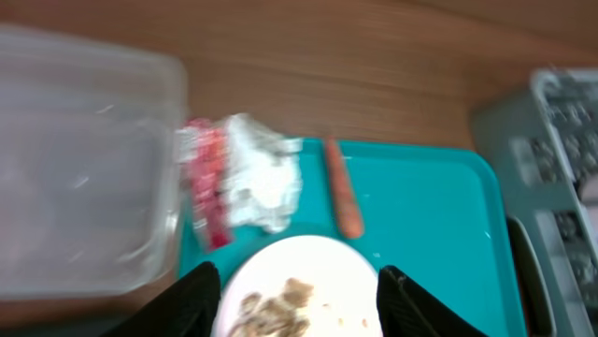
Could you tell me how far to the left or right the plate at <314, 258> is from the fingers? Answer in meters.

0.016 right

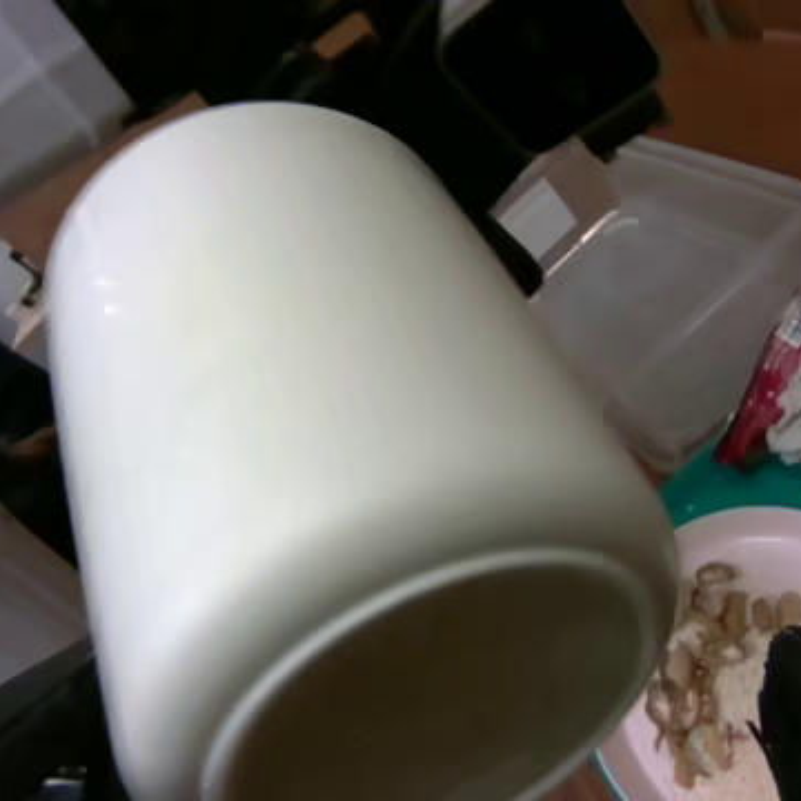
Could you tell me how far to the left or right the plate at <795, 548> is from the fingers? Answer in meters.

0.190 right

